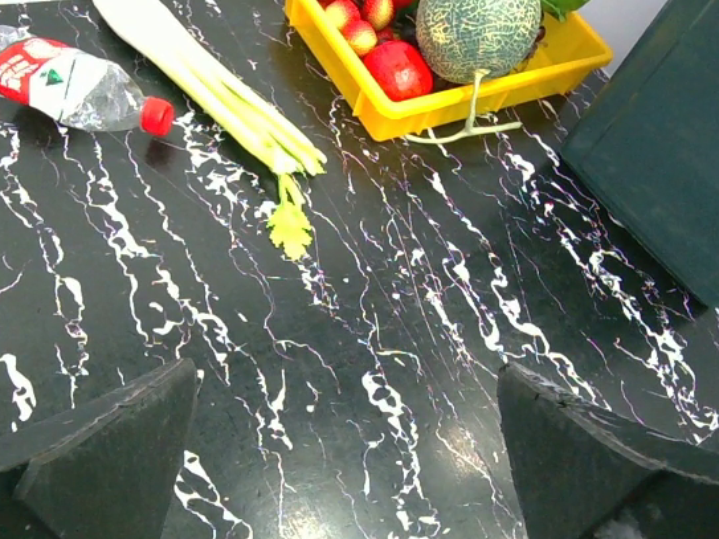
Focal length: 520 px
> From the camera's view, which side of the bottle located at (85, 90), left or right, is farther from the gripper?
left
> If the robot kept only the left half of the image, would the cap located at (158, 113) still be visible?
yes
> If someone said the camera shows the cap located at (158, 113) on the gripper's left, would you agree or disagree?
agree
